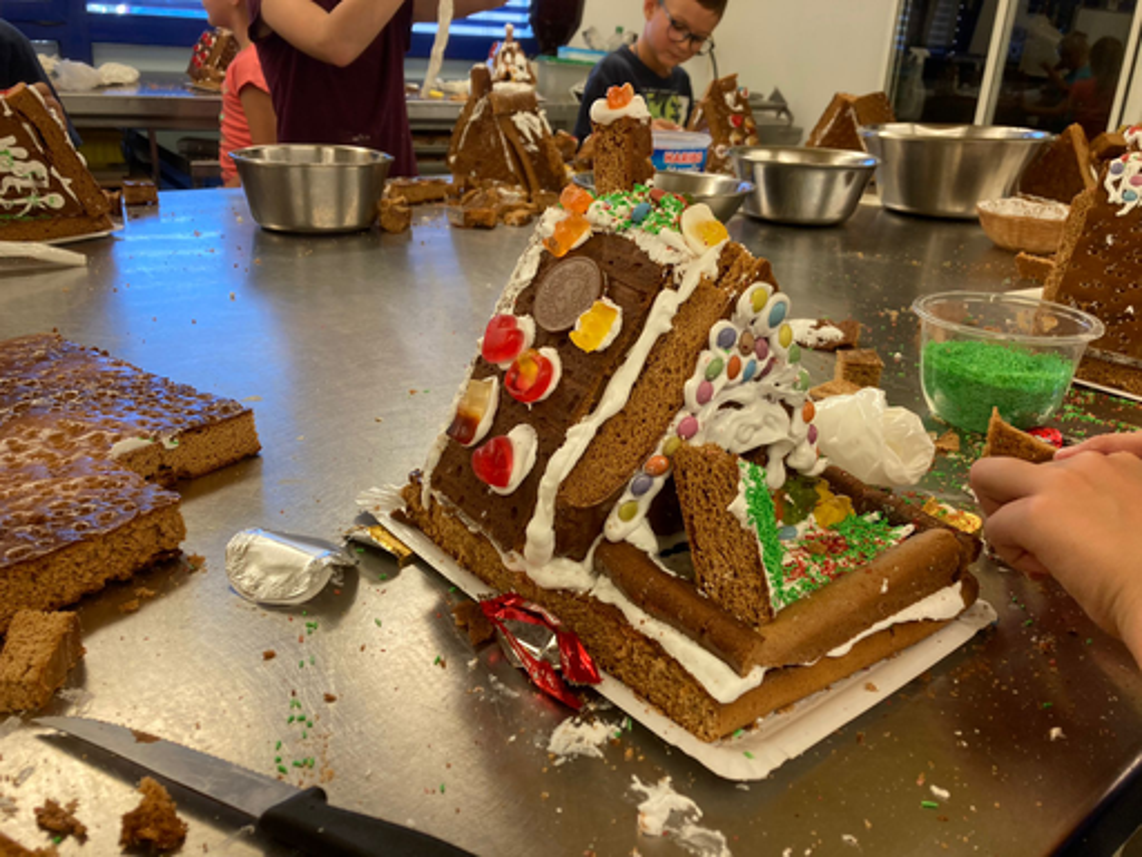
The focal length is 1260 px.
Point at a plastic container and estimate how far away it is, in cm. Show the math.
Pixel: (998, 355)
Edges: (920, 362), (1102, 333)
Span in pixels = sqrt((1102 - 920)^2 + (362 - 333)^2) = 184 px
Actual span: about 12.0 cm
Distance from the camera = focal length * actual span / span in pixels = 1260 * 12.0 / 184 = 82.2 cm
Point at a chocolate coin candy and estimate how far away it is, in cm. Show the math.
Pixel: (567, 293)
Edges: (540, 326), (592, 262)
Span in pixels = sqrt((592 - 540)^2 + (326 - 262)^2) = 82 px
Actual span: about 3.9 cm
Distance from the camera = focal length * actual span / span in pixels = 1260 * 3.9 / 82 = 59.9 cm
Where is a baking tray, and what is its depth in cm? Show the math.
Pixel: (772, 728)
Edges: (353, 536), (866, 710)
Span in pixels = sqrt((866 - 353)^2 + (710 - 536)^2) = 542 px
Actual span: about 23.7 cm
Distance from the camera = focal length * actual span / span in pixels = 1260 * 23.7 / 542 = 55.1 cm
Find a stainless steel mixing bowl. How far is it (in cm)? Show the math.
Pixel: (949, 164)
Edges: (877, 170), (1049, 139)
Span in pixels = sqrt((1049 - 877)^2 + (170 - 139)^2) = 175 px
Actual span: about 21.1 cm
Distance from the camera = focal length * actual span / span in pixels = 1260 * 21.1 / 175 = 151.9 cm
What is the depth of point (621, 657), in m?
0.57
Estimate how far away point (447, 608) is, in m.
0.62
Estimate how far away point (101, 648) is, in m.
0.58
